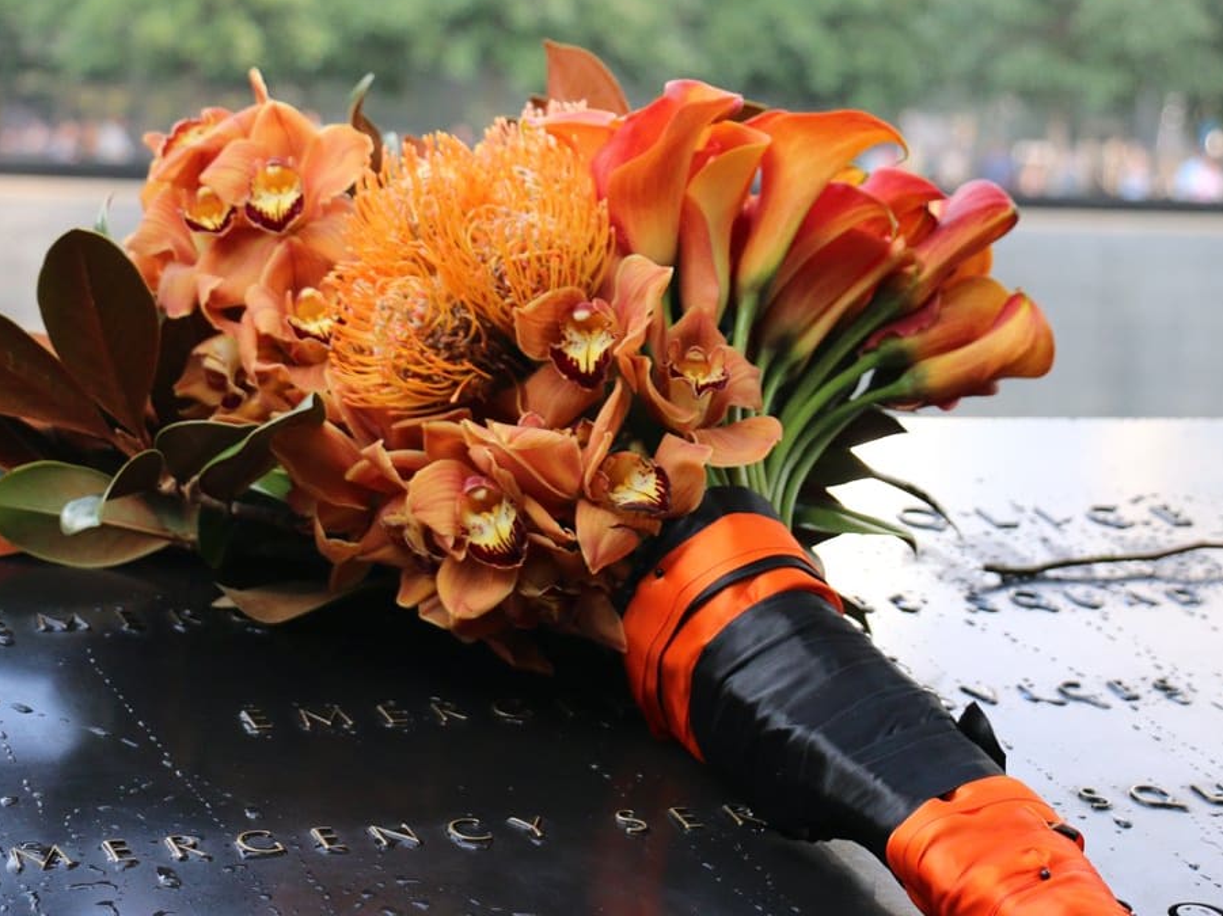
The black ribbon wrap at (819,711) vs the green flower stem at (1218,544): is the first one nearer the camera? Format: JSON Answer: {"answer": true}
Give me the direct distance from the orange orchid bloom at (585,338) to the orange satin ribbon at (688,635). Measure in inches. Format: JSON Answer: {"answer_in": 4.5}
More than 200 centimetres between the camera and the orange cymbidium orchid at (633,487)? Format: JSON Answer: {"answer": false}
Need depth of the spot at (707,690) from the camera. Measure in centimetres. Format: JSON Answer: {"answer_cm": 93.3}
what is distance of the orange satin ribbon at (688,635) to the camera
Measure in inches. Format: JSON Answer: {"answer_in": 37.2}
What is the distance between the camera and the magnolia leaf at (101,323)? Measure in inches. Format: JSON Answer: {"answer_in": 40.7}
